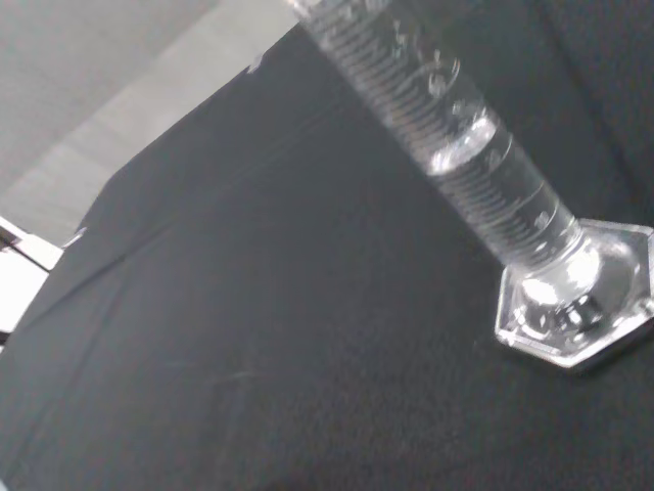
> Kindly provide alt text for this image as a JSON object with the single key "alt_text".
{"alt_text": "A transparent graduated cylinder on a black surface, viewed at a tilted angle"}
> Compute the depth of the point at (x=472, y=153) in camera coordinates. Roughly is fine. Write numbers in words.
eighteen centimetres
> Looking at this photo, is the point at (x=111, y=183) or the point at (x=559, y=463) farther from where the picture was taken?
the point at (x=111, y=183)
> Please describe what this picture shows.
The picture shows a clear graduated cylinder with a polygonal base standing on a dark surface, with a lighter grey area visible at the upper left.
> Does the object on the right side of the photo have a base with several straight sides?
Yes, it does.
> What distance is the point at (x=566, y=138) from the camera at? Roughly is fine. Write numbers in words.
twenty-nine centimetres
